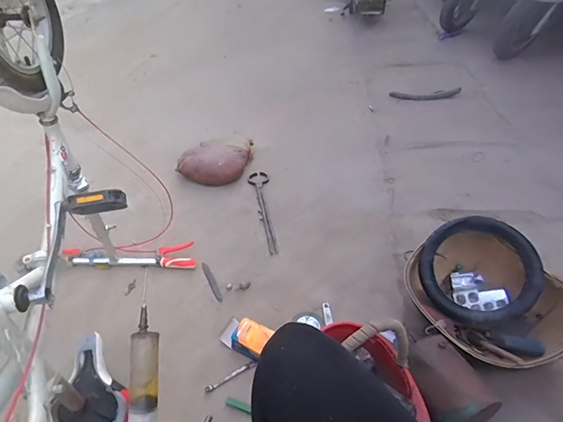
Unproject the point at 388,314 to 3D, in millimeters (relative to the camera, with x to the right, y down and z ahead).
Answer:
(287, 280, 1058)

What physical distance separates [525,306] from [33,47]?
125.5 centimetres

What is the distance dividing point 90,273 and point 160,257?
0.222 metres

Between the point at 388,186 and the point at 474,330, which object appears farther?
the point at 388,186

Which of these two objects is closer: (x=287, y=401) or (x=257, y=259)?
(x=287, y=401)

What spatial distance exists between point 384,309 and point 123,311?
0.744 meters

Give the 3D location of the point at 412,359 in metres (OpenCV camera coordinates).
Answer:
(0.287, 0.326, 0.868)

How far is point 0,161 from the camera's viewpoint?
80.66 inches

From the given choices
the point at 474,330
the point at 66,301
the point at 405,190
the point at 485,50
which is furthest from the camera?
the point at 485,50

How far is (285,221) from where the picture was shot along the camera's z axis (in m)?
1.344

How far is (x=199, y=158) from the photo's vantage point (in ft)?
5.078

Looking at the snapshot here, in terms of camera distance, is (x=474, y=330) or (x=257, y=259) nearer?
(x=474, y=330)

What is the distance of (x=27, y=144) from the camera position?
2.107m

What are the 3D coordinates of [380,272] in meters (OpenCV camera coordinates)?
(0.295, 0.183, 1.170)

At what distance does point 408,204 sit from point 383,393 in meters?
1.088

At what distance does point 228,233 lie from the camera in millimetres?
1360

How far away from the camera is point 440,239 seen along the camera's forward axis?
3.375 feet

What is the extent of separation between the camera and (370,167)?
1.529 m

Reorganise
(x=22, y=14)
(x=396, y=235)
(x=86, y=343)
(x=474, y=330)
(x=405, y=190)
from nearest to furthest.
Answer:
1. (x=22, y=14)
2. (x=86, y=343)
3. (x=474, y=330)
4. (x=396, y=235)
5. (x=405, y=190)

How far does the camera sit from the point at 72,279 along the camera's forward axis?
1.189 meters

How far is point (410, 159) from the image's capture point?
1515 millimetres

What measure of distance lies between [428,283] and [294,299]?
362 millimetres

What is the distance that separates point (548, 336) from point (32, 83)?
4.336 ft
